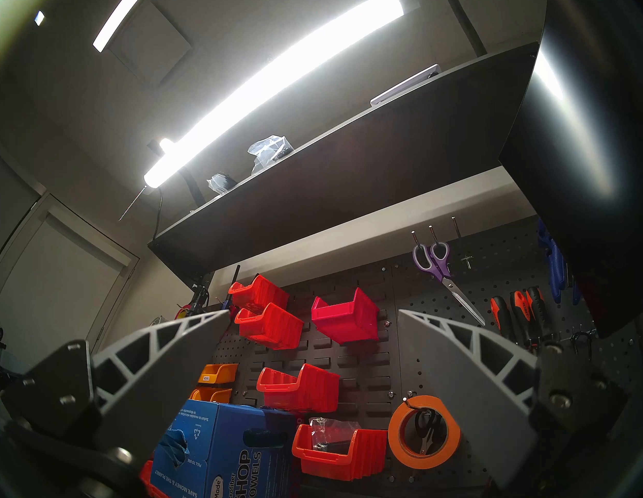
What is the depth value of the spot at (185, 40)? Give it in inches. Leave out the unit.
52.1
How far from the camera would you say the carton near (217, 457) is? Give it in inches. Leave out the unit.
13.0
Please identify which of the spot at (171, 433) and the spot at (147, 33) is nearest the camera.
spot at (171, 433)
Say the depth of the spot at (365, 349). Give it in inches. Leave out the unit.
22.2
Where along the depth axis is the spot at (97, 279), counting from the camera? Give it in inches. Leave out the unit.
77.8
